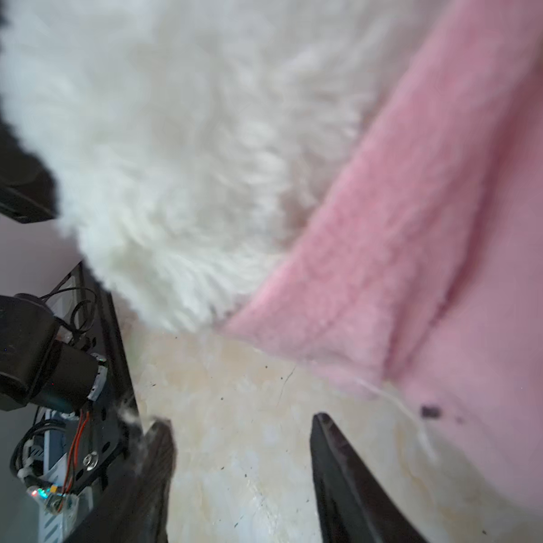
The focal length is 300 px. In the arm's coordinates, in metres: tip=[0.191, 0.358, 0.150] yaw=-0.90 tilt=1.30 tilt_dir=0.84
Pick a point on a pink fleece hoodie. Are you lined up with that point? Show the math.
Pink fleece hoodie: at (523, 235)
Spot straight below the gripper: (362, 501)
Offset right in the picture: about 0.076 m
Offset up in the picture: about 0.006 m
Picture right, in the arm's axes = (cos(yaw), sin(yaw)) = (cos(-0.90), sin(-0.90)) = (0.622, -0.783)
Picture up, in the arm's axes = (-sin(yaw), cos(yaw)) = (0.783, 0.622)
Move = offset right * picture right + offset up * picture up = 0.076 * (0.622, -0.783) + 0.006 * (0.783, 0.622) = (0.052, -0.056) m
Goal = tip + move = (0.191, 0.358) + (0.052, -0.056) = (0.243, 0.302) m
Length of the move = sqrt(0.052^2 + (-0.056)^2) = 0.076 m
Lined up (within 0.02 m)? 0.076 >= 0.02, so no
